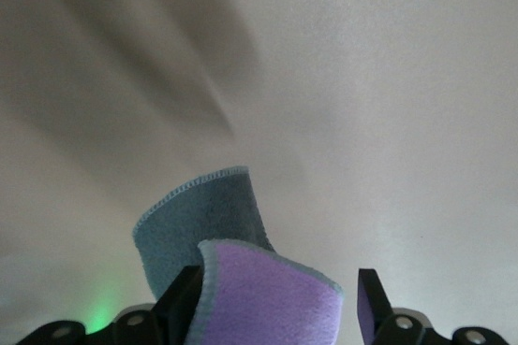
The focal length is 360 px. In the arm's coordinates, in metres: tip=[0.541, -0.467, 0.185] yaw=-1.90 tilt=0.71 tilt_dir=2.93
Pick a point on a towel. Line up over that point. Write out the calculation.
Towel: pixel (265, 323)
Spot straight below the gripper: (262, 75)
Error right in the image ~ -0.006 m
Error up in the image ~ 0.019 m, ignoring height (the point only appears below the landing spot because of the viewpoint)
Image right, in the arm's axes = (cos(yaw), sin(yaw)) = (cos(-1.90), sin(-1.90)) = (-0.323, -0.946)
Image up, in the arm's axes = (-sin(yaw), cos(yaw)) = (0.946, -0.323)
Move = error right * image right + error up * image up = -0.006 * (-0.323, -0.946) + 0.019 * (0.946, -0.323) = (0.020, 0.000) m
Goal = tip + move = (0.541, -0.467) + (0.020, 0.000) = (0.561, -0.467) m
Distance to move = sqrt(0.020**2 + 0.000**2) = 0.02000 m
Already lined up (within 0.02 m)? 0.02000 >= 0.02, so no
